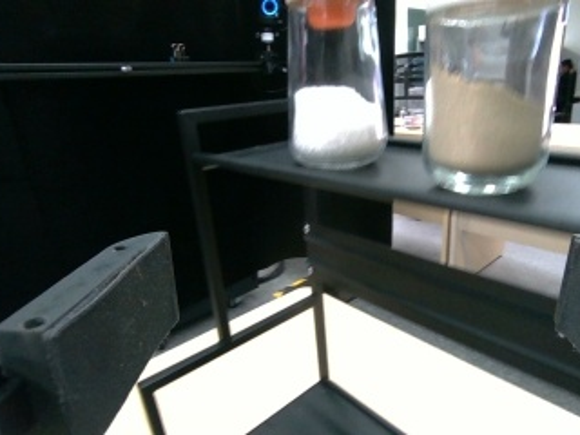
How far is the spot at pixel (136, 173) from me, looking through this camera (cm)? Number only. 128.0
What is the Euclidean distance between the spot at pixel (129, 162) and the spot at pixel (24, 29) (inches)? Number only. 16.4
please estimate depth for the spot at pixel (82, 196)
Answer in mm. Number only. 1205
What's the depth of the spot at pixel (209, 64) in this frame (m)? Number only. 1.372
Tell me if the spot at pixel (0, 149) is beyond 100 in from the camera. no
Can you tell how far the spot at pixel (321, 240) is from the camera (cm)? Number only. 41.6
